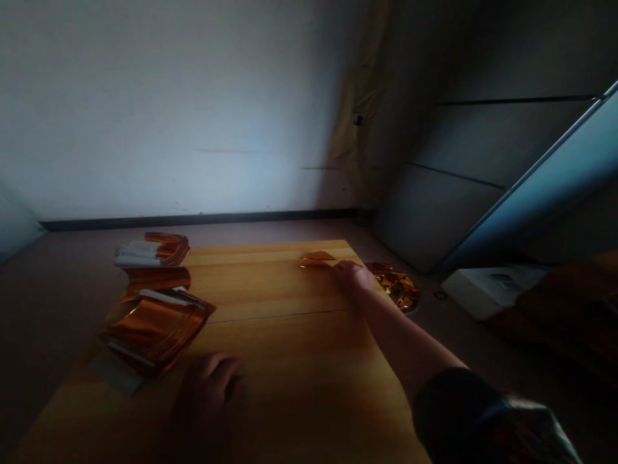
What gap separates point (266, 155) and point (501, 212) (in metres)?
1.280

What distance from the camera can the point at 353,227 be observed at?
5.514 feet

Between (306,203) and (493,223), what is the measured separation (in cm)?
114.0

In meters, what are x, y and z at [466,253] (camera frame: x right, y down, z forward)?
(0.820, 0.145, 1.182)

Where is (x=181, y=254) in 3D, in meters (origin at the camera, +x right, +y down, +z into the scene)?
(-0.343, 0.078, 0.508)

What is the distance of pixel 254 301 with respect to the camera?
44.7 cm

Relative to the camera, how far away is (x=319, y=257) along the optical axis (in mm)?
603

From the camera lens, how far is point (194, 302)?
372 mm

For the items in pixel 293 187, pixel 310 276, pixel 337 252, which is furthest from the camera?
pixel 293 187

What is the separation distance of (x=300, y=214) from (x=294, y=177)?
47.4 centimetres

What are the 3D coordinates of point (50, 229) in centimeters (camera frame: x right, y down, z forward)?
(-204.5, -3.0, 136.9)

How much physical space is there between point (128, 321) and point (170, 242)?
0.237 meters

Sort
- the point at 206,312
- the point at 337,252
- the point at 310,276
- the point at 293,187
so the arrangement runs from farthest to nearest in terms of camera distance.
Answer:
1. the point at 293,187
2. the point at 337,252
3. the point at 310,276
4. the point at 206,312

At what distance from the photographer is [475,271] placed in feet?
3.847

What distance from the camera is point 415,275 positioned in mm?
1320

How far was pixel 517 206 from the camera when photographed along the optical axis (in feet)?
3.142

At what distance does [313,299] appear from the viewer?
0.470 m

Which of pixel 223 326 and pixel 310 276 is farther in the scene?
pixel 310 276

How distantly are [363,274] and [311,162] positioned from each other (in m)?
1.244

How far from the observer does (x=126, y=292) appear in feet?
1.379

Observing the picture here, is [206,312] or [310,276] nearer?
[206,312]

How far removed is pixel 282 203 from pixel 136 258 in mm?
1320
